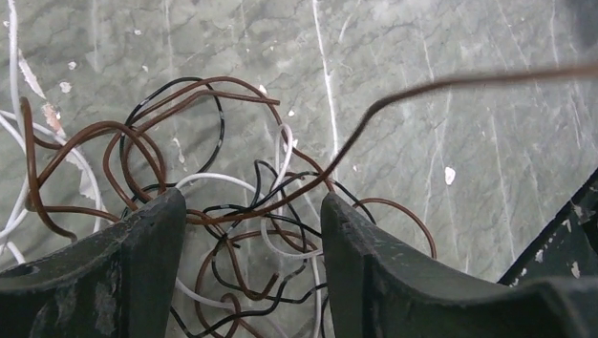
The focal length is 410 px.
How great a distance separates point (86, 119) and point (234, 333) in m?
0.103

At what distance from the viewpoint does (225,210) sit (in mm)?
173

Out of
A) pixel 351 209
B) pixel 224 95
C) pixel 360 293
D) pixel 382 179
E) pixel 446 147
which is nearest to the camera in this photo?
pixel 360 293

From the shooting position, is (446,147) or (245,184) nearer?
(245,184)

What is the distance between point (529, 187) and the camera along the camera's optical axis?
28.5 cm

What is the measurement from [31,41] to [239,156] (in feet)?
0.295

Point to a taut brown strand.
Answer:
(514, 77)

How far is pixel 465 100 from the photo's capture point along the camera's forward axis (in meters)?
0.260

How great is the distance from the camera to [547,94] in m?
0.309

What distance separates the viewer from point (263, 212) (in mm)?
181

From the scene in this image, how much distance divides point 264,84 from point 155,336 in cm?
11.6

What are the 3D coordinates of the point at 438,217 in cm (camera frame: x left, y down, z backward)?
(-7.8, 2.7, -23.8)

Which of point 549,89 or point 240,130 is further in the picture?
point 549,89

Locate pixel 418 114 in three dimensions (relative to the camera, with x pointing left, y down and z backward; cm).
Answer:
(-6.7, -3.1, -23.7)

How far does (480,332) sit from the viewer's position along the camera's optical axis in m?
0.048

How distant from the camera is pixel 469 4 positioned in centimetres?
27.3

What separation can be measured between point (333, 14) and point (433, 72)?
0.242 ft

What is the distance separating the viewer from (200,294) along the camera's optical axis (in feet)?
0.539
